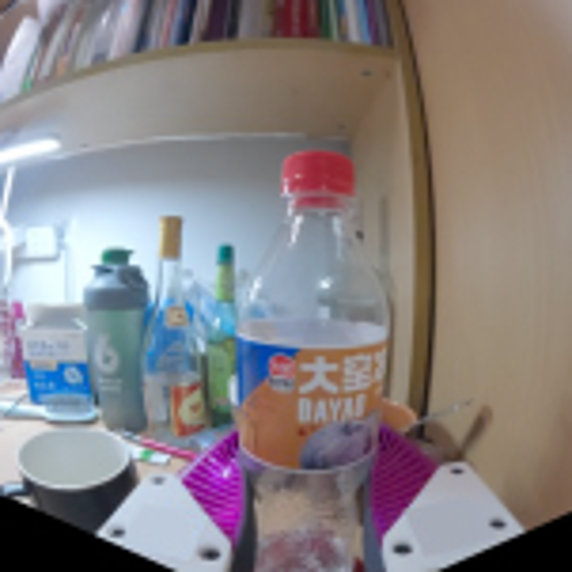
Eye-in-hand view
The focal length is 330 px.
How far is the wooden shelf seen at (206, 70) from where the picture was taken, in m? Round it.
Maybe 0.34 m.
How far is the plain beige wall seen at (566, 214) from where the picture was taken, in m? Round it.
Maybe 0.13 m.
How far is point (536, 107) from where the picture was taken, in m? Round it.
Maybe 0.13 m.
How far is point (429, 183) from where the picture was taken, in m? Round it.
Maybe 0.30 m.
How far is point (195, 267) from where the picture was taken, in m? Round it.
Maybe 0.69 m.
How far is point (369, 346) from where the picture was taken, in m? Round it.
Maybe 0.09 m.
